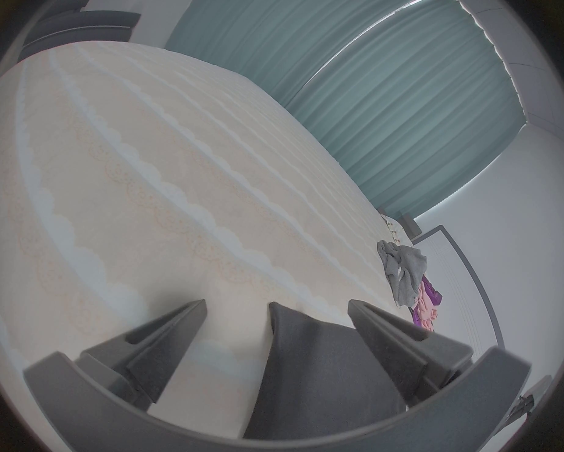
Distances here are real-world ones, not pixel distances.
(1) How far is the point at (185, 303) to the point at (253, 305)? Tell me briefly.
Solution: About 4.6 cm apart.
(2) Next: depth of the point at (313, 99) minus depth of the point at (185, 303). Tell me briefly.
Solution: by 99.9 cm
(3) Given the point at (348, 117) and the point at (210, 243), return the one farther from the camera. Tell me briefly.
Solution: Looks like the point at (348, 117).
